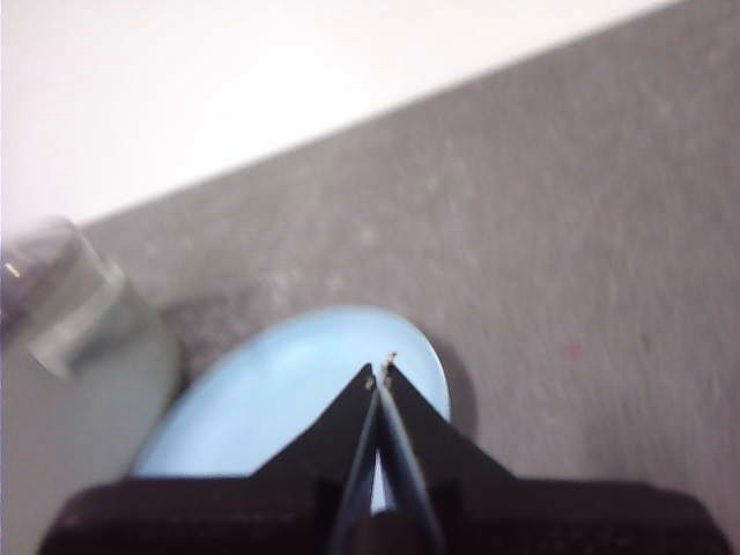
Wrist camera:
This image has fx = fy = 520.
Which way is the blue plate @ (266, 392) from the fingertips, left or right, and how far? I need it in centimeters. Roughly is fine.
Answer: 8 centimeters to the left.
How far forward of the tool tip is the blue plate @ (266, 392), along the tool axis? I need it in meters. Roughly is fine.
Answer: 0.20 meters.
